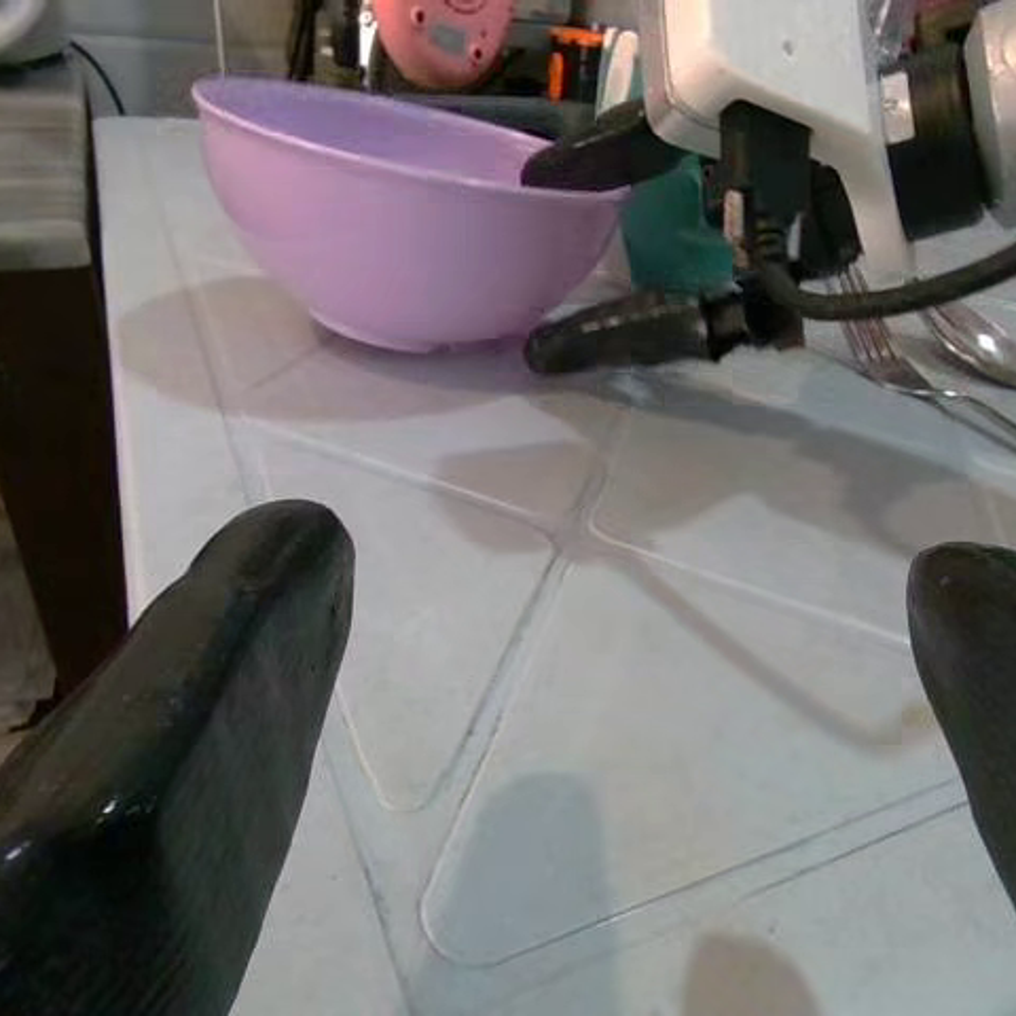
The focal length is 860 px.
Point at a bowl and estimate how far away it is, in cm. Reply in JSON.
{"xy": [386, 210], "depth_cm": 23.4}
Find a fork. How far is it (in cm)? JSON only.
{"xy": [875, 354], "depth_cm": 34.2}
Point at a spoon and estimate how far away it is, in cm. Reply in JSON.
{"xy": [970, 337], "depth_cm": 35.3}
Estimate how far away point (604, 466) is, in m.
0.260
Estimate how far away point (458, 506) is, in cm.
23.3
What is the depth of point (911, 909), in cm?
14.6
